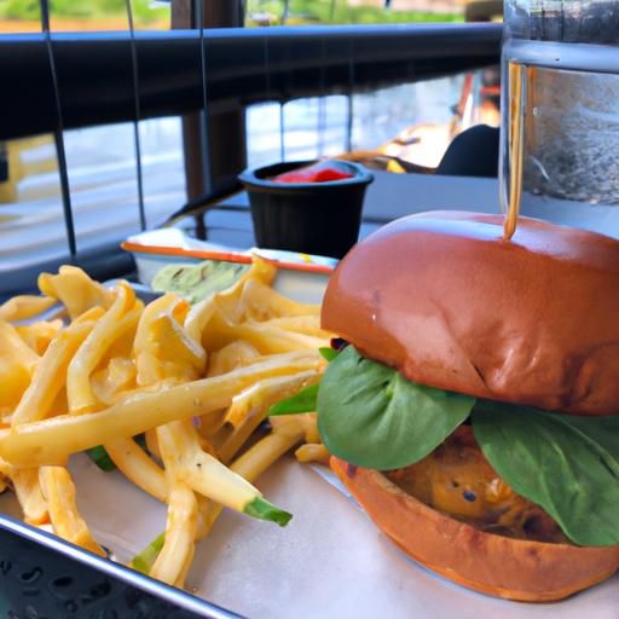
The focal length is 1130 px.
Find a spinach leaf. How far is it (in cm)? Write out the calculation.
Position in the image: (382, 414)
Endpoints: (318, 399), (455, 428)
Size in pixels = √((455 − 318)² + (428 − 399)²) = 140 px
True size ≈ 4.7 cm
Depth = focal length × true size ÷ size in pixels = 1130 × 4.7 ÷ 140 = 37.9 cm
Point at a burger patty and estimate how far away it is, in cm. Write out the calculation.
Position in the image: (473, 491)
Endpoints: (417, 462), (567, 542)
Size in pixels = √((567 − 417)² + (542 − 462)²) = 170 px
True size ≈ 5.8 cm
Depth = focal length × true size ÷ size in pixels = 1130 × 5.8 ÷ 170 = 38.6 cm
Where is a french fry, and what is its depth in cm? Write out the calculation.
Position in the image: (175, 516)
Endpoints: (175, 422), (177, 582)
Size in pixels = √((177 − 175)² + (582 − 422)²) = 160 px
True size ≈ 5.5 cm
Depth = focal length × true size ÷ size in pixels = 1130 × 5.5 ÷ 160 = 38.8 cm
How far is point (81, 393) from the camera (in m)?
0.413
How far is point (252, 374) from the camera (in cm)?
42.3
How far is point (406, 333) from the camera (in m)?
0.381
